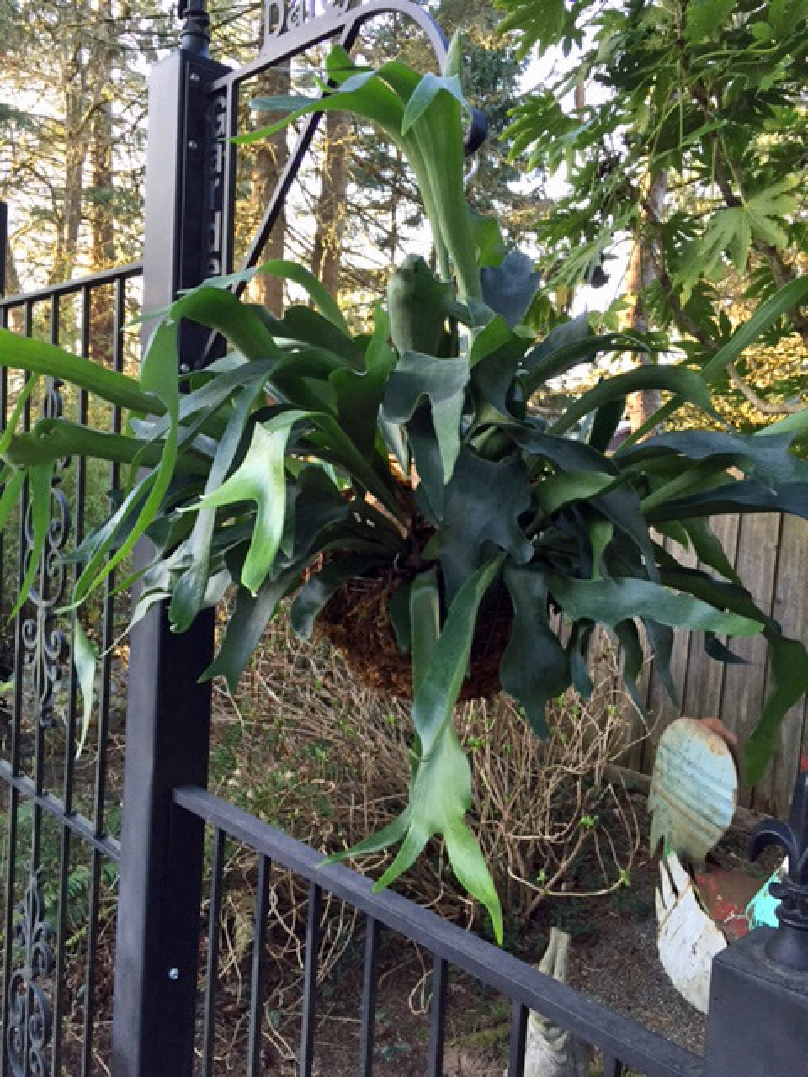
1. What distance is the rusty metal object seen at (692,790) from the camera at?
391 centimeters.
2. which is deeper the hanging basket seen at (381,645) or the dry shrub seen at (364,774)
The dry shrub.
3. need distance the dry shrub seen at (364,774) to the rusty metal object seen at (692,790)
100 centimeters.
4. For this image, determine the depth of the spot at pixel (394,571).
231 centimeters.
5. Camera-wise, the spot at pixel (711,907) or the spot at pixel (579,557), which is closer?
The spot at pixel (579,557).
6. Are the camera and the spot at pixel (453,541) separated by more than 400 centimeters? Reply YES or NO.
NO.
